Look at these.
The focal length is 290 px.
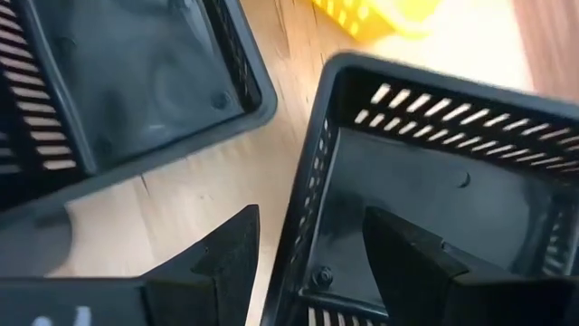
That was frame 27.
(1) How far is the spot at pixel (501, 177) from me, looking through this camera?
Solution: Approximately 13.9 centimeters
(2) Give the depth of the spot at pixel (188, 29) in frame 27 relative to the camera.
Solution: Approximately 14.6 centimeters
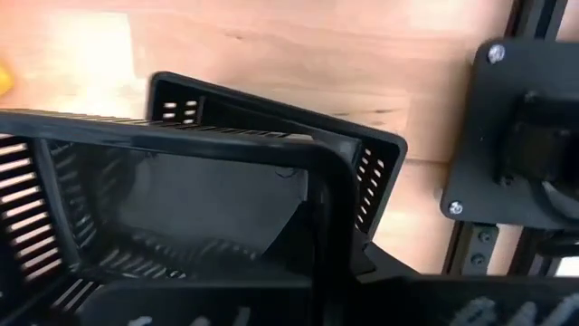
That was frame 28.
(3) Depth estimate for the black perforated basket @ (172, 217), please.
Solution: Approximately 17.5 centimeters
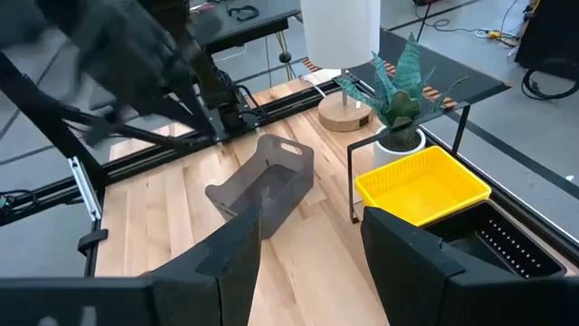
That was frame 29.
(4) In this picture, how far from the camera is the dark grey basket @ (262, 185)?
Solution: Approximately 64.9 centimeters
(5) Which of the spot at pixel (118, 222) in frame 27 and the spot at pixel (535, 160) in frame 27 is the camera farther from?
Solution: The spot at pixel (118, 222) in frame 27
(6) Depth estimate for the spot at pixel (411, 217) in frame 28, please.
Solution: Approximately 25.7 centimeters
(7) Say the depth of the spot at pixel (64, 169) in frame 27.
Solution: Approximately 14.6 centimeters
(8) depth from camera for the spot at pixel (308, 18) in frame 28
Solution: Approximately 22.0 centimeters
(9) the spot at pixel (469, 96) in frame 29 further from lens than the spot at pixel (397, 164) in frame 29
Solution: Yes
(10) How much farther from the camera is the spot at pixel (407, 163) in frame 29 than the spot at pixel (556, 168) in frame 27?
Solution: 34.9 centimeters
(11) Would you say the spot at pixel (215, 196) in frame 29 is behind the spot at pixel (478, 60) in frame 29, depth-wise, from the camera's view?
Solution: No
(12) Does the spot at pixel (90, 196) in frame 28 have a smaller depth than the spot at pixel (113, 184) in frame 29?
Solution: Yes
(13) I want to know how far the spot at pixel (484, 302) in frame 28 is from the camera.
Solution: Approximately 3.6 centimeters
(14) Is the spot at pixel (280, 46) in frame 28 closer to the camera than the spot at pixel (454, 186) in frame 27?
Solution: No
